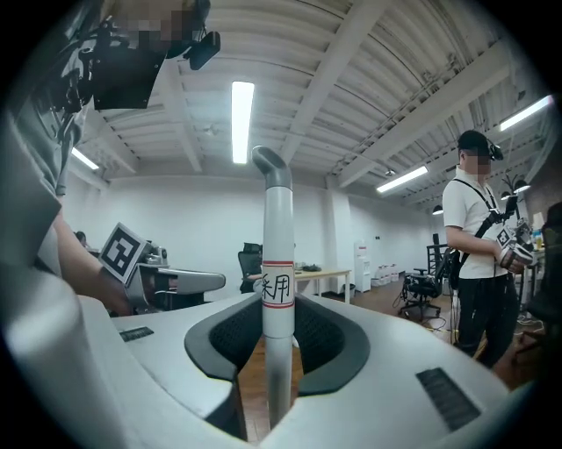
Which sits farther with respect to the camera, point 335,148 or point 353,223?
point 353,223

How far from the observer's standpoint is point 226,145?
2.355 meters

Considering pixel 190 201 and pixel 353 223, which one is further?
pixel 353 223

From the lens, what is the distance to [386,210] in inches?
167.21

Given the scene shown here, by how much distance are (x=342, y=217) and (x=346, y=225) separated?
239mm

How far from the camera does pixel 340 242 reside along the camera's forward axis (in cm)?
307.7

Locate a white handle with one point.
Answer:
(278, 263)

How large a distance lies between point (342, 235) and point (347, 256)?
54.6cm

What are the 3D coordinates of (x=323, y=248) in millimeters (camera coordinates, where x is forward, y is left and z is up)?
(3234, -1083, -669)

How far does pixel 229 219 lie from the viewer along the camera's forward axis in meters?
2.721

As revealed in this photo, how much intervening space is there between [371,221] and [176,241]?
5.397 m

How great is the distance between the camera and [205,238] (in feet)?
8.241

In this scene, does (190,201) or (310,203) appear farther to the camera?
(310,203)

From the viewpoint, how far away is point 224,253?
101.37 inches

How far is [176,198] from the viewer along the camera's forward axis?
2440 mm

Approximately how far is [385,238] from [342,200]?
2.447 meters

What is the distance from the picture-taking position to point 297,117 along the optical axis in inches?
67.73

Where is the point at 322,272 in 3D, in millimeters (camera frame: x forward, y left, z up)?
(2086, -701, -841)
